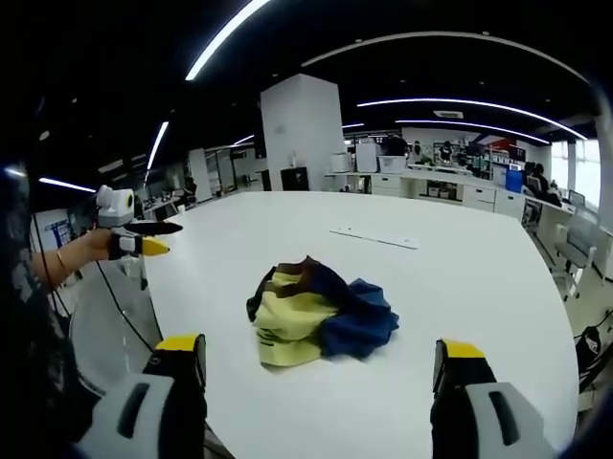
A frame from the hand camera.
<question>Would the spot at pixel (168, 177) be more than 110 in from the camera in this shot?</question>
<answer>yes</answer>
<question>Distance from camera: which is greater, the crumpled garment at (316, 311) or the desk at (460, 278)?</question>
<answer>the desk</answer>
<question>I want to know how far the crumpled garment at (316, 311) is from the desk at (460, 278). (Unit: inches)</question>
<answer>12.6 in</answer>
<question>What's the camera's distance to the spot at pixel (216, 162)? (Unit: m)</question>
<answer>5.385 m</answer>
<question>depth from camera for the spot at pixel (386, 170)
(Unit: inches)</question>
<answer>89.3 in</answer>
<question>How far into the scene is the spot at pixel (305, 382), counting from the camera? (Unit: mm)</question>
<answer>215 mm</answer>
